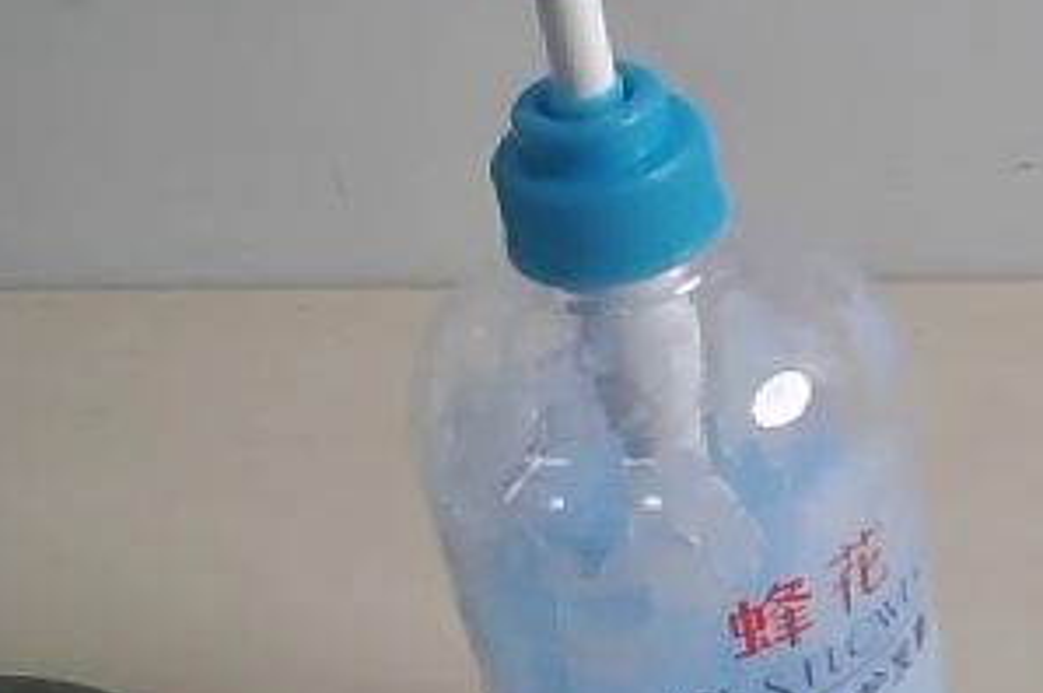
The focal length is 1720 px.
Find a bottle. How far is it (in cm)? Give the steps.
Location: (691, 498)
Edges: (431, 515), (905, 392)
Span in the image = sqrt((905 - 431)^2 + (515 - 392)^2) = 490 px
Actual span: about 8.2 cm
Distance from the camera = focal length * actual span / span in the image = 1720 * 8.2 / 490 = 28.8 cm
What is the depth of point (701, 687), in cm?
27.7
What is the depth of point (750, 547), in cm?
26.7
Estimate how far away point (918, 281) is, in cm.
59.0
